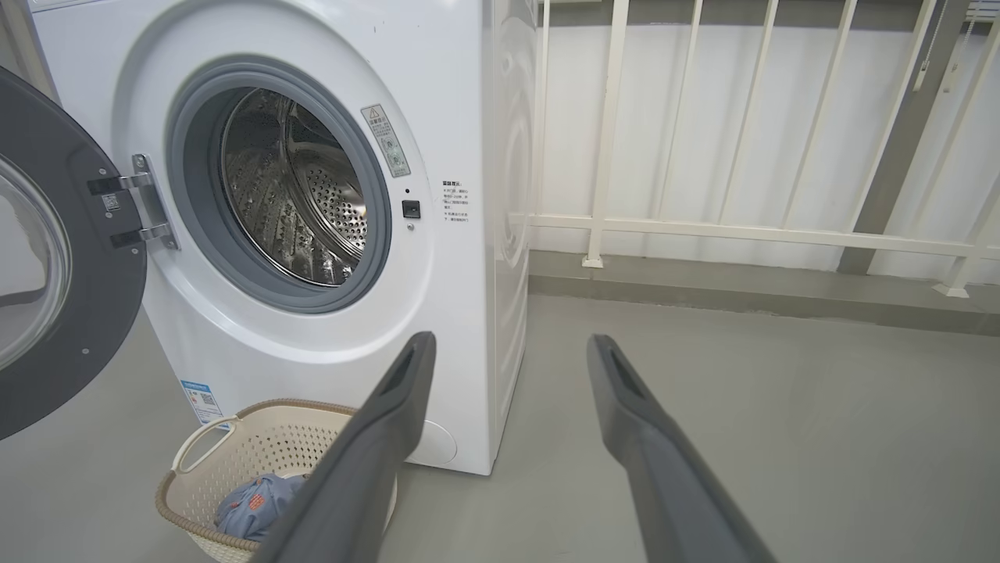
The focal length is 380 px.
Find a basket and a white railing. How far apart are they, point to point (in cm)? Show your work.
Basket: at (258, 446), depth ~ 60.2 cm
White railing: at (743, 226), depth ~ 117.3 cm
Gap across the image ~ 122.1 cm
Depth gap = 117.3 - 60.2 = 57.1 cm
Straight-line distance = sqrt(gap across the image**2 + depth gap**2) = sqrt(122.1**2 + 57.1**2) = 134.8 cm
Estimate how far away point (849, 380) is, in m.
0.834
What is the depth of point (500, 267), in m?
0.538
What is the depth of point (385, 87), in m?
0.400
